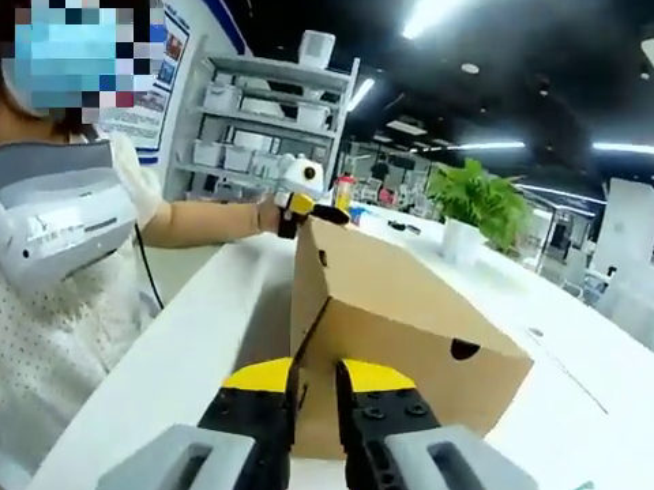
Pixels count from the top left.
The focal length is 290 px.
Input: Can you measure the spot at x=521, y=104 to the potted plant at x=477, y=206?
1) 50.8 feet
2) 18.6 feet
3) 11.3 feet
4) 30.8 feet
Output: 3) 11.3 feet
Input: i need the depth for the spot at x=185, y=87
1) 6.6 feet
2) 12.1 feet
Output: 1) 6.6 feet
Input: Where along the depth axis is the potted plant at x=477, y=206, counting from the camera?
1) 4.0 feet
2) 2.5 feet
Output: 2) 2.5 feet
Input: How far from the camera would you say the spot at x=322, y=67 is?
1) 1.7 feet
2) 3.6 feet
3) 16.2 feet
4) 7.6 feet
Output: 4) 7.6 feet
